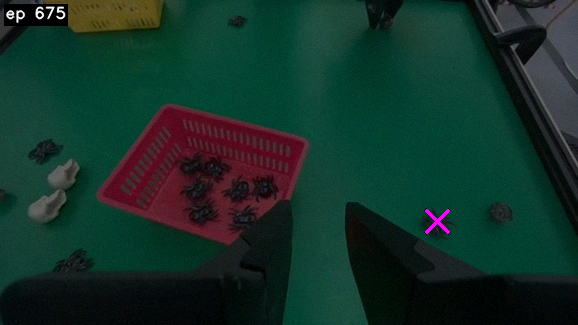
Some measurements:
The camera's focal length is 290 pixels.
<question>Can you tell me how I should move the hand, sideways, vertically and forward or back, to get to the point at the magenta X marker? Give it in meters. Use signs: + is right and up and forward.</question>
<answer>0.138, -0.104, 0.162</answer>
